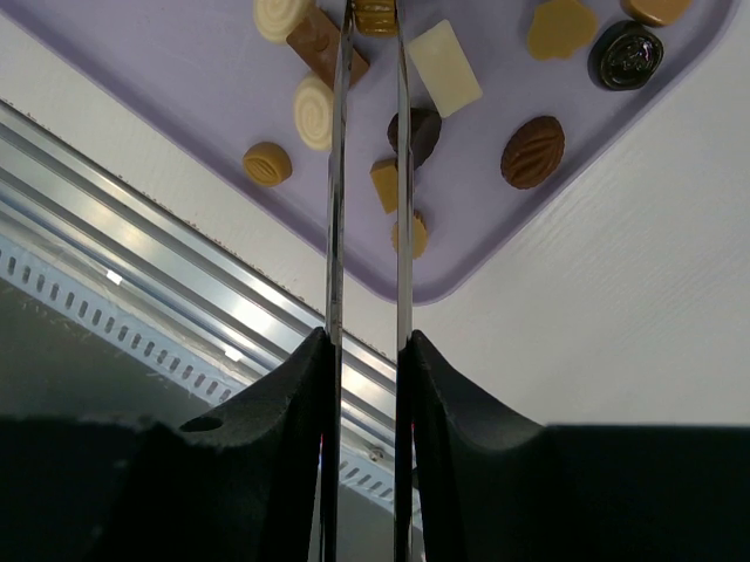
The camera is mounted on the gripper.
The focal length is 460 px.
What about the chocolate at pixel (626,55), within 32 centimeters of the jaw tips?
Yes.

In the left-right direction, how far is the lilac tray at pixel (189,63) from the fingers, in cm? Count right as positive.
-9.4

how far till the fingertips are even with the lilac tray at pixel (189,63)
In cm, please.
15.3

